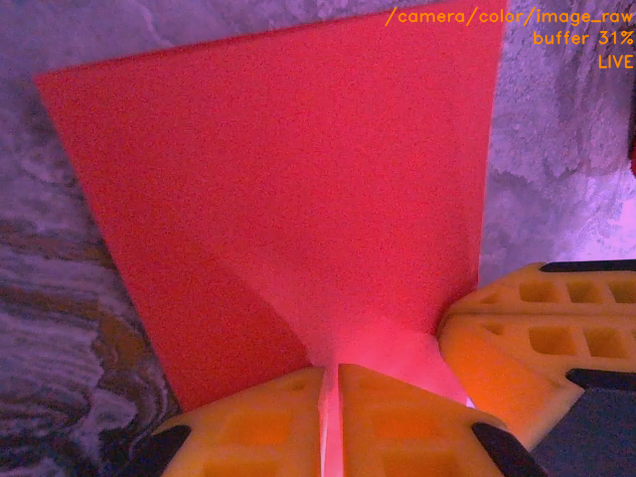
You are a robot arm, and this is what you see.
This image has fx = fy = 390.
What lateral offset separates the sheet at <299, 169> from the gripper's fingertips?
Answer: left by 0.5 cm
